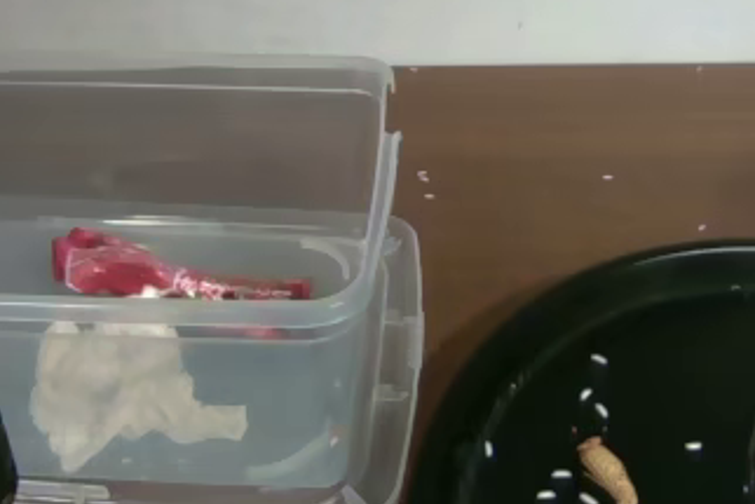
Question: how far the red crinkled wrapper from gripper fingers
Tell me briefly.
Answer: Around 29.9 centimeters to the red crinkled wrapper.

Question: how far the shallow black tray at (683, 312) from gripper fingers
Tell me briefly.
Answer: Around 30.7 centimeters to the shallow black tray.

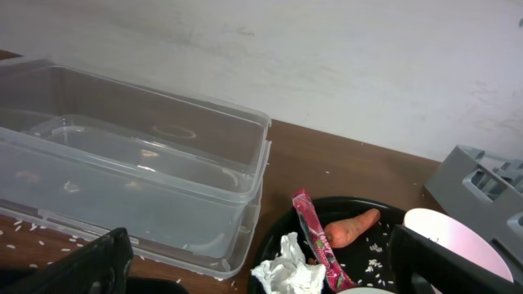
Question: how far the shallow black tray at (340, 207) from gripper fingers
Tell me briefly.
Answer: Around 32.1 centimeters to the shallow black tray.

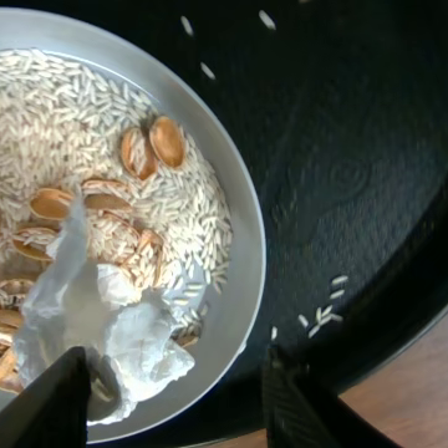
Question: how far the shallow black tray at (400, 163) from gripper fingers
Tell me briefly.
Answer: Around 12.7 centimeters to the shallow black tray.

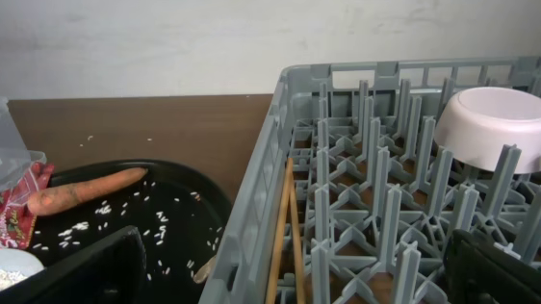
Question: how far the white-pink bowl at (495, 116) from gripper fingers
Tell me briefly.
Answer: Around 29.0 centimeters to the white-pink bowl.

